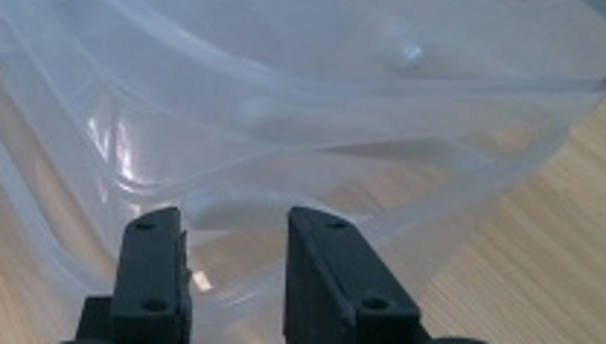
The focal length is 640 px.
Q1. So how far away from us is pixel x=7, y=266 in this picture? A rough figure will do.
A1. About 24 centimeters.

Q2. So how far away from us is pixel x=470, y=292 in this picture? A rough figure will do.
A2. About 30 centimeters.

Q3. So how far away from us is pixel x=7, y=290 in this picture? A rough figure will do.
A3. About 24 centimeters.

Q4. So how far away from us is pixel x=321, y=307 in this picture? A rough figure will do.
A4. About 9 centimeters.

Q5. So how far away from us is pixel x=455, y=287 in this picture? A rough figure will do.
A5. About 30 centimeters.

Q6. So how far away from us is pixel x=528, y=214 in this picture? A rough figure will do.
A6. About 35 centimeters.

